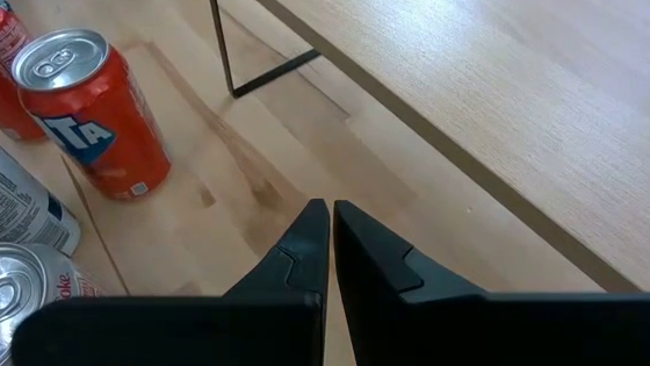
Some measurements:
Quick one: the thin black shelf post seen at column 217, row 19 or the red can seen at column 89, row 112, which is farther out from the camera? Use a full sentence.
Ranking the red can seen at column 89, row 112 and the thin black shelf post seen at column 217, row 19 by depth, the farther comes out as the thin black shelf post.
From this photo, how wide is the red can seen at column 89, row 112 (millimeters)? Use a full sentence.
The physical width of the red can seen at column 89, row 112 comes out to 63 mm.
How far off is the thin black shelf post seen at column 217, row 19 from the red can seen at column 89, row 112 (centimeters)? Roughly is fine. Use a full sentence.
Measured in 3D, the distance from the red can seen at column 89, row 112 to the thin black shelf post seen at column 217, row 19 is 13 cm.
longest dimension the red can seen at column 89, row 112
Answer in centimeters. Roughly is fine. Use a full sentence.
The longest visible dimension of the red can seen at column 89, row 112 is 13 cm.
